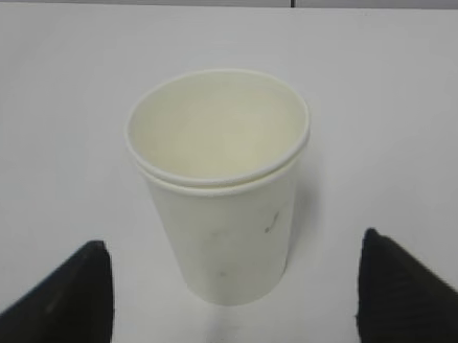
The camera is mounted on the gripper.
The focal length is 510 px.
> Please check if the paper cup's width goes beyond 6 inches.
no
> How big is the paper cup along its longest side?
approximately 4.0 inches
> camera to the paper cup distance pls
approximately 9.4 inches
